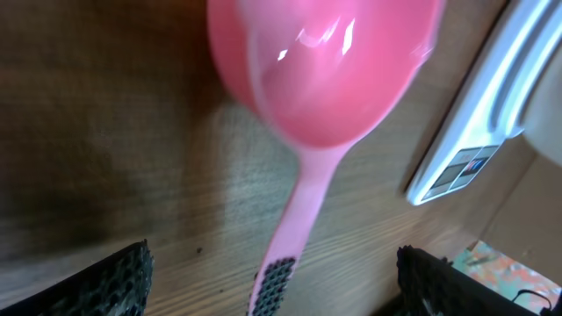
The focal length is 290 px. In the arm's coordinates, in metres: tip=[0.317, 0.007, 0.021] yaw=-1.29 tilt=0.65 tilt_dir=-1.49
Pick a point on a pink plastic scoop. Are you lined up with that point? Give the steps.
Pink plastic scoop: pixel (319, 58)
Going straight down, the gripper lands at: (226, 198)
Error right in the image ≈ 0.039 m
Error up in the image ≈ 0.054 m
Image right, in the arm's axes = (cos(yaw), sin(yaw)) = (cos(-1.29), sin(-1.29)) = (0.277, -0.961)
Image up, in the arm's axes = (-sin(yaw), cos(yaw)) = (0.961, 0.277)
Move = error right * image right + error up * image up = 0.039 * (0.277, -0.961) + 0.054 * (0.961, 0.277) = (0.063, -0.023) m
Goal = tip + move = (0.317, 0.007) + (0.063, -0.023) = (0.380, -0.016) m
Distance to move = sqrt(0.063^2 + (-0.023)^2) = 0.067 m
Lined up (within 0.02 m)? 0.067 >= 0.02, so no
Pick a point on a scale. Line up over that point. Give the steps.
Scale: pixel (480, 124)
Going straight down, the gripper lands at: (226, 198)
Error right in the image ≈ 0.208 m
Error up in the image ≈ -0.015 m (measured parallel to the ground, though from here the point appears above the landing spot)
Image right, in the arm's axes = (cos(yaw), sin(yaw)) = (cos(-1.29), sin(-1.29)) = (0.277, -0.961)
Image up, in the arm's axes = (-sin(yaw), cos(yaw)) = (0.961, 0.277)
Move = error right * image right + error up * image up = 0.208 * (0.277, -0.961) + (-0.015) * (0.961, 0.277) = (0.043, -0.204) m
Goal = tip + move = (0.317, 0.007) + (0.043, -0.204) = (0.360, -0.197) m
Distance to move = sqrt(0.043^2 + (-0.204)^2) = 0.208 m
Already lined up (within 0.02 m)? 0.208 >= 0.02, so no
